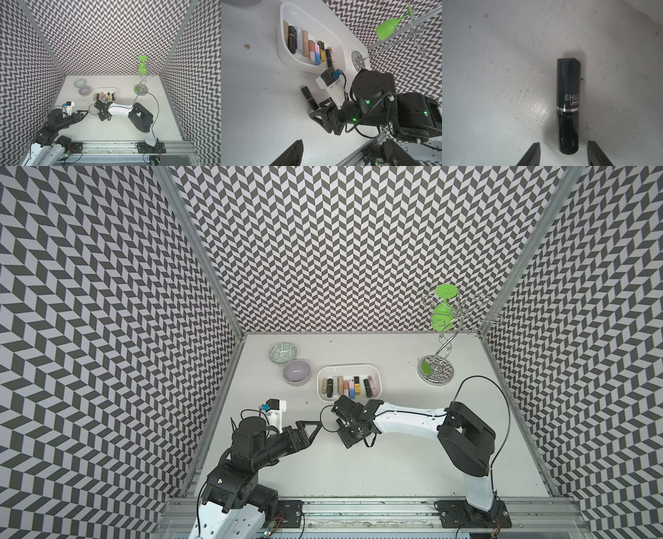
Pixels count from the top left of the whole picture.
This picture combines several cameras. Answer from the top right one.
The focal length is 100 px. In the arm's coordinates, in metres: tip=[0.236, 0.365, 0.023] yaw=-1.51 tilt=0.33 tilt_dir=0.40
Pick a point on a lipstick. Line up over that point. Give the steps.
Lipstick: pixel (568, 105)
Where the gripper would land: (562, 146)
Offset right in the image ≈ 0.005 m
Offset up in the image ≈ 0.041 m
Image right, in the arm's axes = (cos(yaw), sin(yaw)) = (cos(-1.51), sin(-1.51)) = (0.061, -0.998)
Image up, in the arm's axes = (-sin(yaw), cos(yaw)) = (0.998, 0.061)
Move = offset right * image right + offset up * image up = 0.005 * (0.061, -0.998) + 0.041 * (0.998, 0.061) = (0.041, -0.002) m
Target = tip + move = (0.236, 0.365) + (0.041, -0.002) = (0.277, 0.363) m
Distance to move = sqrt(0.041^2 + (-0.002)^2) = 0.041 m
Lined up to begin with (within 0.02 m)? 0.041 >= 0.02, so no
